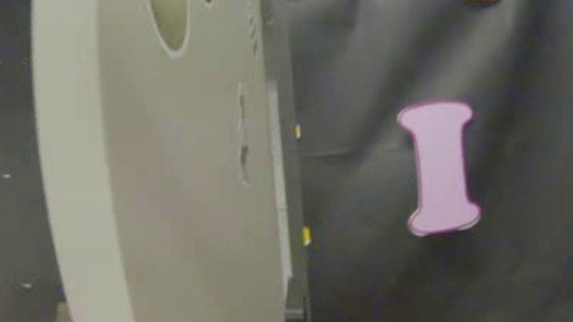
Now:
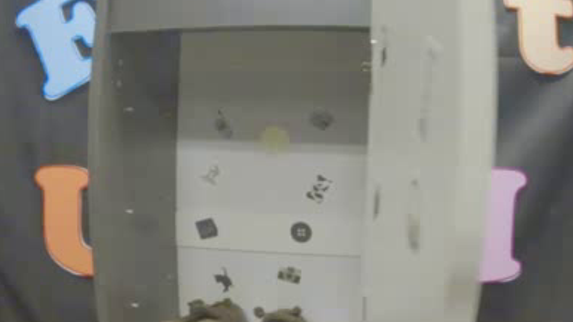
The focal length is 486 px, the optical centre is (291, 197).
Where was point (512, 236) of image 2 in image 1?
[465, 178]
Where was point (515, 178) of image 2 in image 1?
[459, 112]
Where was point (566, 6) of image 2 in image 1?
out of view
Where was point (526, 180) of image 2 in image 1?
[471, 113]
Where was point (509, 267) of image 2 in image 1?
[466, 213]
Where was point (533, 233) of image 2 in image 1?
[488, 173]
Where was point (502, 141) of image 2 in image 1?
[438, 76]
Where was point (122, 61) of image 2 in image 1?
out of view
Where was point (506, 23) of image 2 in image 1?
out of view
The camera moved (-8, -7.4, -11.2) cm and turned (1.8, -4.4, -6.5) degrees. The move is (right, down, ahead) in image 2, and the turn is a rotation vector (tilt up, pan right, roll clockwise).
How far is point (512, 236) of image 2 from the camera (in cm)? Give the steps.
Same point in image 1: (465, 178)
Lens distortion: too large to triangulate
Depth by eye ≈ 109.9 cm
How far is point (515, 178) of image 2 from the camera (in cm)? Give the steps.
Same point in image 1: (459, 112)
Lens distortion: too large to triangulate
Depth by eye ≈ 107.3 cm
